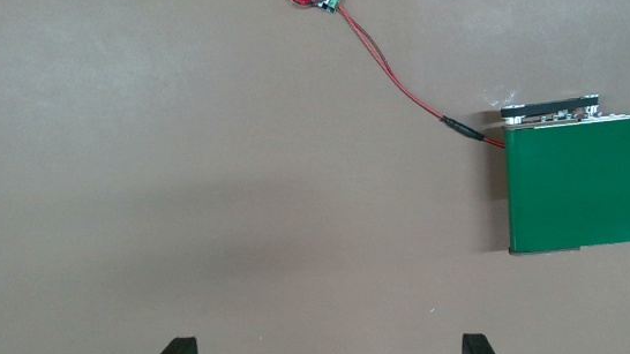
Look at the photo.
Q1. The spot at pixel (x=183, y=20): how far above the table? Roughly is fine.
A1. 0 centimetres

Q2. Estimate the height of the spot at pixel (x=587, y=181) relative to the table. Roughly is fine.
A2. 7 centimetres

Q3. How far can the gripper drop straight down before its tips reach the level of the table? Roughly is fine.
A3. 43 centimetres

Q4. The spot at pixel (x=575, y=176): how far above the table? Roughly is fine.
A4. 7 centimetres

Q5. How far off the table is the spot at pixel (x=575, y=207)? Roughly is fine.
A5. 7 centimetres

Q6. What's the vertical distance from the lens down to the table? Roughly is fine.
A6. 58 centimetres

